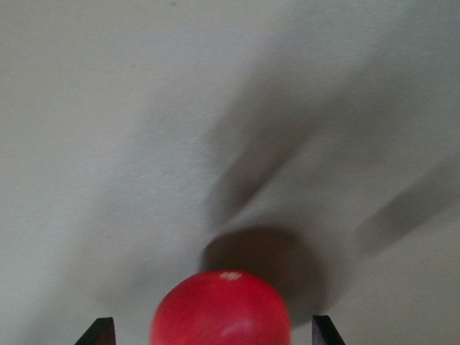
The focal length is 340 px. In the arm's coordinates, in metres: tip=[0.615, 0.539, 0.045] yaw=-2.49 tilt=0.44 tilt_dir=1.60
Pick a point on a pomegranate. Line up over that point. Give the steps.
Pomegranate: pixel (221, 338)
Spot straight below the gripper: (214, 322)
Error right in the image ≈ 0.012 m
Error up in the image ≈ 0.019 m, ignoring height (the point only appears below the landing spot because of the viewpoint)
Image right, in the arm's axes = (cos(yaw), sin(yaw)) = (cos(-2.49), sin(-2.49)) = (-0.795, -0.606)
Image up, in the arm's axes = (-sin(yaw), cos(yaw)) = (0.606, -0.795)
Move = error right · image right + error up · image up = 0.012 · (-0.795, -0.606) + 0.019 · (0.606, -0.795) = (0.002, -0.022) m
Target = tip + move = (0.615, 0.539) + (0.002, -0.022) = (0.617, 0.517) m
Distance to move = √(0.002² + (-0.022)²) = 0.022 m
Lined up already (within 0.02 m)? 0.022 ≥ 0.02, so no
